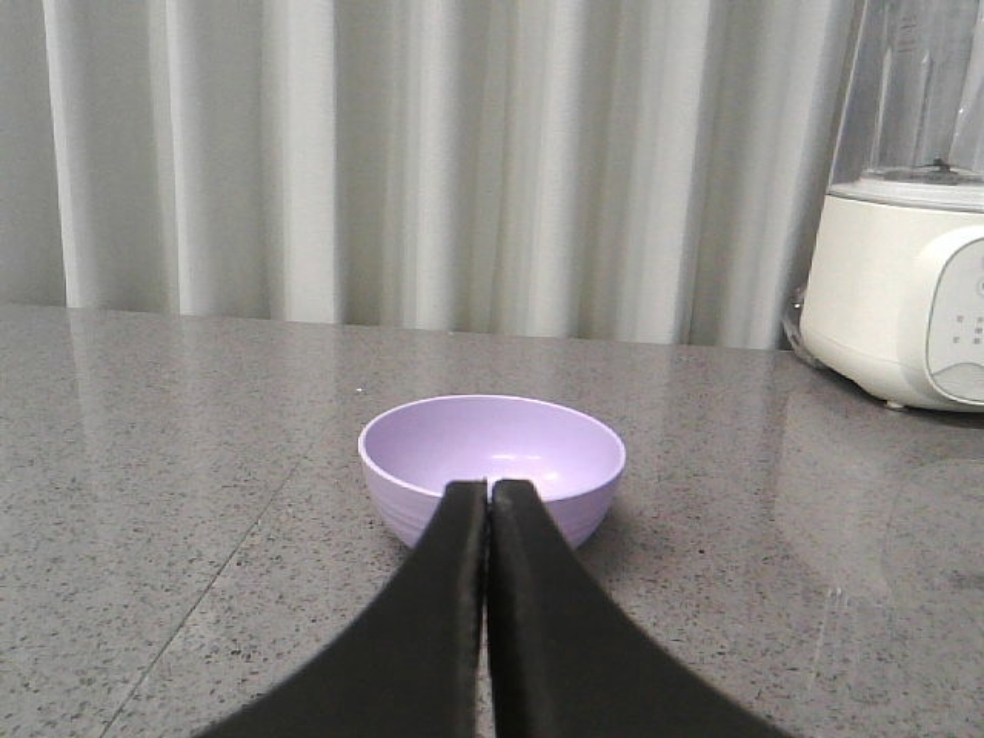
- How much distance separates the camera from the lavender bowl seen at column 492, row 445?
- 43.5 cm
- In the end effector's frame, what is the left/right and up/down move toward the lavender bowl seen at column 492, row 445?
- right by 0.3 cm, down by 13.9 cm
